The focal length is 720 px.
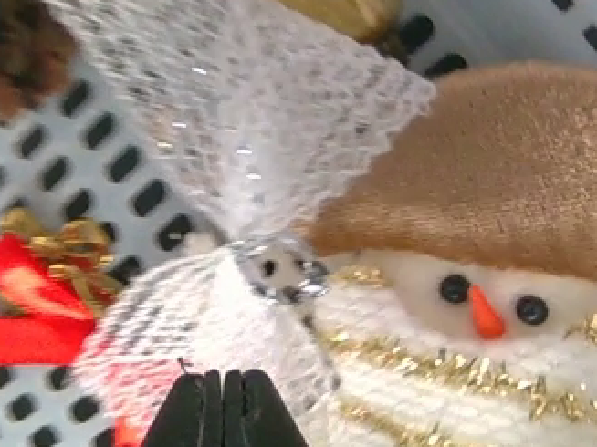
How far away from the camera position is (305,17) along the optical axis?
4.46 inches

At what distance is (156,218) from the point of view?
0.513ft

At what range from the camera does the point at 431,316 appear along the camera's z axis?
12.5 centimetres

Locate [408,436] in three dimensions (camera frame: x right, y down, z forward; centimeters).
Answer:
(1.8, 3.5, 12.5)

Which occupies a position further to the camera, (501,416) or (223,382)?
(501,416)

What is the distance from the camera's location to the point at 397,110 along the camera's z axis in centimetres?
11.0

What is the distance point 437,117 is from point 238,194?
36mm

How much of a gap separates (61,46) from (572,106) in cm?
9.8

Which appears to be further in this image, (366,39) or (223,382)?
(366,39)

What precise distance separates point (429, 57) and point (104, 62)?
6.1 cm

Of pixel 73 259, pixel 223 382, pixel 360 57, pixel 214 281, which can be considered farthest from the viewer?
pixel 73 259

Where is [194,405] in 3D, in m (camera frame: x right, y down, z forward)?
(-0.012, 0.020, 0.082)

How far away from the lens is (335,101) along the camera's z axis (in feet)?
0.37

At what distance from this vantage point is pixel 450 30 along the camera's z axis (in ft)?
0.44

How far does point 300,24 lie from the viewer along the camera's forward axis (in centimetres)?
11.2

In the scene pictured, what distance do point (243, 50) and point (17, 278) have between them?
0.251 ft

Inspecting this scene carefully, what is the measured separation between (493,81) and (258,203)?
0.04 metres

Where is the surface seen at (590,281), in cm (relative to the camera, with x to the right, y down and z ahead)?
(4.6, 0.9, 12.1)

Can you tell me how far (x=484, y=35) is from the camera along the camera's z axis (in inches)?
5.24

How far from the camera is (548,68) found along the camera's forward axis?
11.6 centimetres

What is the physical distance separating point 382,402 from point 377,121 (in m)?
0.05

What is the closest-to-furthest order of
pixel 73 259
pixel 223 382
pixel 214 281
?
pixel 223 382
pixel 214 281
pixel 73 259
